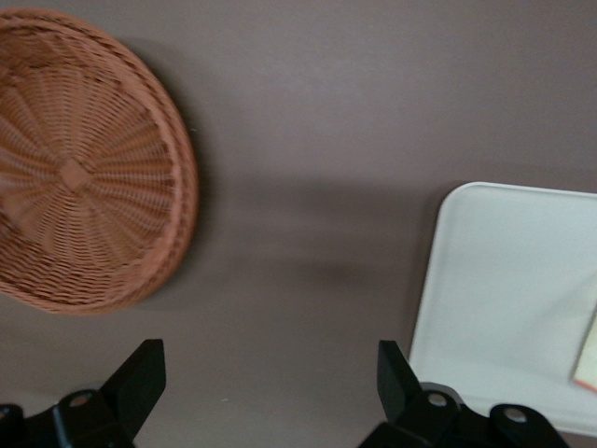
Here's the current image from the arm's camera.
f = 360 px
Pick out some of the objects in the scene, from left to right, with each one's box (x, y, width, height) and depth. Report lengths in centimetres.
- brown wicker basket: [0, 8, 198, 307], 38.4 cm
- white plastic tray: [410, 183, 187, 253], 37.7 cm

